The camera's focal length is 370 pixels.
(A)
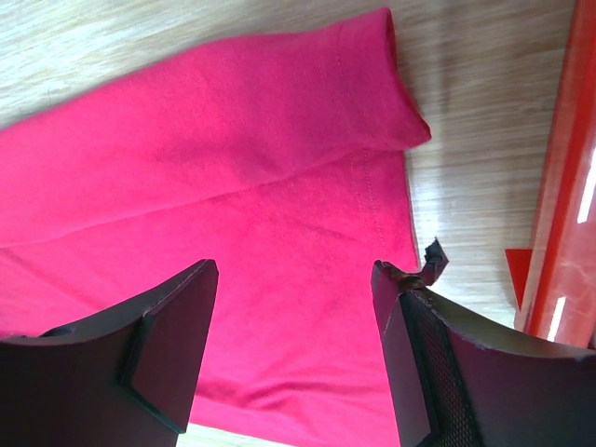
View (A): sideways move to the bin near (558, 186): right by 5.8 cm
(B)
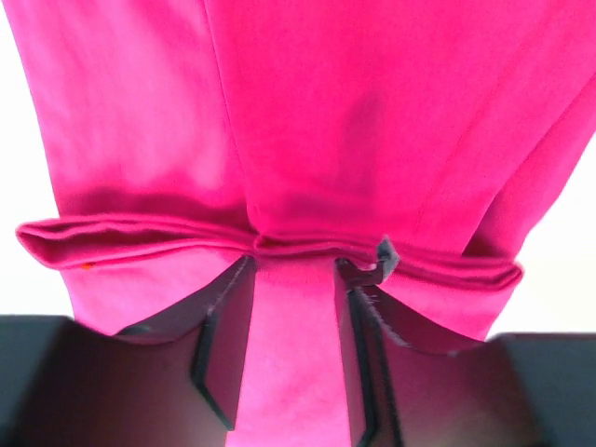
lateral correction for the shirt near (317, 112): right by 0.9 cm
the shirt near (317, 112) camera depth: 12.5 cm
